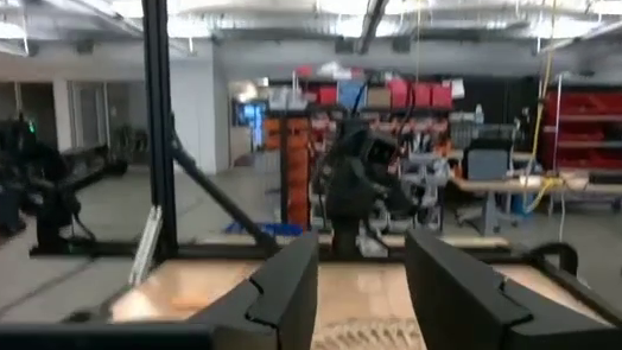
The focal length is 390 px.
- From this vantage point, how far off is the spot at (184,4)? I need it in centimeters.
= 442
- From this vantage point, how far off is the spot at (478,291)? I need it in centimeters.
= 7
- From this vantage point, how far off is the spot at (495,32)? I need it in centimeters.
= 473
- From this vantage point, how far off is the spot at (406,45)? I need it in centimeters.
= 483
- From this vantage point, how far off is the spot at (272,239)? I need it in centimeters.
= 79
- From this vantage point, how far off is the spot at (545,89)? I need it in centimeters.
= 449
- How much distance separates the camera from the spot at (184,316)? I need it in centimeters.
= 56
